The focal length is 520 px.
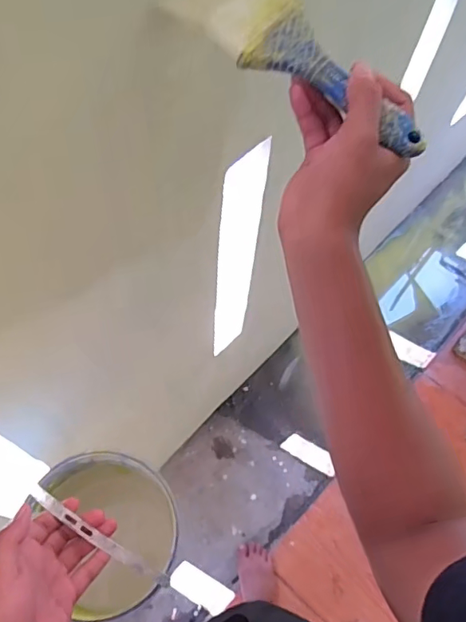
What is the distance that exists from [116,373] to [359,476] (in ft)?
1.519

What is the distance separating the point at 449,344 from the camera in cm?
167.7

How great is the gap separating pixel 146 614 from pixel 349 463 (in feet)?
3.856

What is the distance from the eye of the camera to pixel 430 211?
76.90 inches

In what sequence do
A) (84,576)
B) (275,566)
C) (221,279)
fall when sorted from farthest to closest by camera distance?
(275,566)
(221,279)
(84,576)

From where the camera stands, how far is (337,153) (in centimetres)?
36.6

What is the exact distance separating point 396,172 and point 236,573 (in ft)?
4.169

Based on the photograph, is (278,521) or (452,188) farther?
(452,188)

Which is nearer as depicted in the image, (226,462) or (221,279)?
(221,279)

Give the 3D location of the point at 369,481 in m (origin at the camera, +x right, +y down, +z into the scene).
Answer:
(0.110, 0.138, 0.412)

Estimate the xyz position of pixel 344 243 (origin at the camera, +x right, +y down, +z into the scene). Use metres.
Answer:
(0.079, -0.047, 0.380)

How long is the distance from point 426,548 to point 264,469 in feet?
3.769

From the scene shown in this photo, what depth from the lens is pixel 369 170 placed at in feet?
1.230

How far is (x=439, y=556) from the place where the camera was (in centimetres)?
37.9

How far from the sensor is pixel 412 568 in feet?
1.265

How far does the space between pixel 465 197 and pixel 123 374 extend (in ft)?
5.428

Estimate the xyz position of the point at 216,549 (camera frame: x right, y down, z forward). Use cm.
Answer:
(-4.5, 67.1, 140.0)

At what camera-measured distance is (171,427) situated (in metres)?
1.447

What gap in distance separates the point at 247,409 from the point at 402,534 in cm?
117.6

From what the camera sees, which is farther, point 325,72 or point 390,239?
point 390,239

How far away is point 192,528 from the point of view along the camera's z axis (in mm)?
1424

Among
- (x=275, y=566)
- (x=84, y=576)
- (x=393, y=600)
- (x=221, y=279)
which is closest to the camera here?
(x=393, y=600)

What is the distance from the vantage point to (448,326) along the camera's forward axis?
1739 mm
